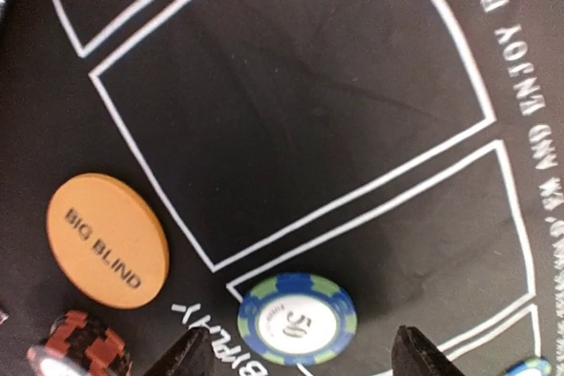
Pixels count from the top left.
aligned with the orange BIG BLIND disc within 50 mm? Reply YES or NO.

NO

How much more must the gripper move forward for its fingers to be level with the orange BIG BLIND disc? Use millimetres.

Approx. 12 mm

